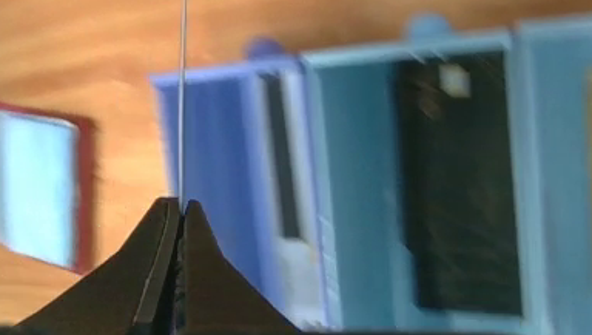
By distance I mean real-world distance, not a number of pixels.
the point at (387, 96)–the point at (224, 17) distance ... 10.4 cm
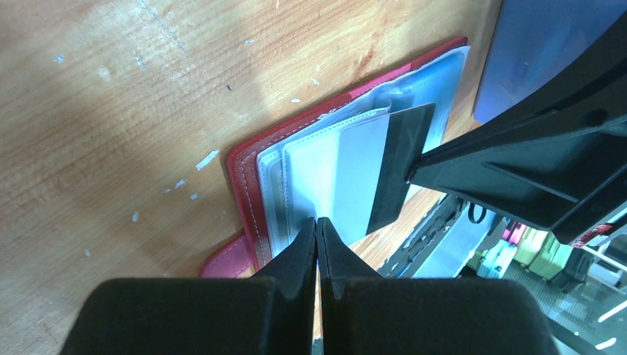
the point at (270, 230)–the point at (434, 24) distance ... 12.9 cm
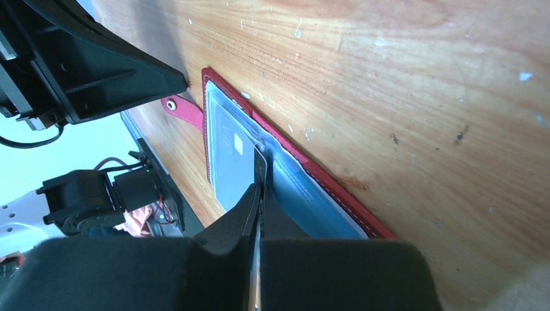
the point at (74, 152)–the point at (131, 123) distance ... 20.9 cm
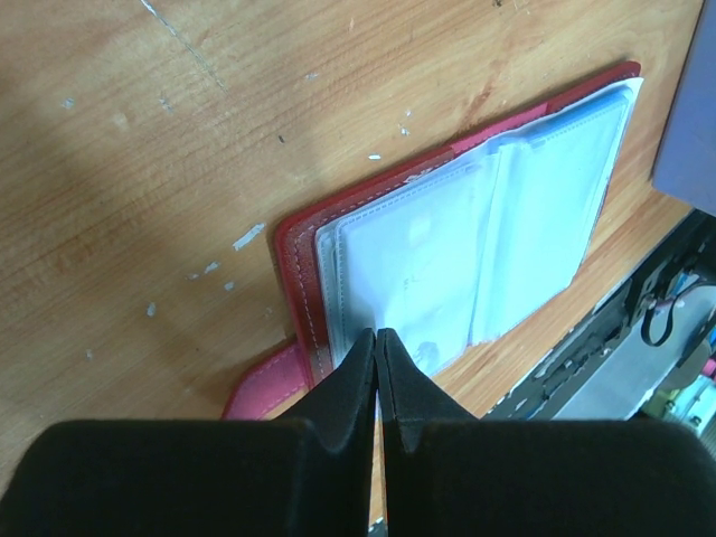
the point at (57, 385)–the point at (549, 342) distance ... 26.8 cm
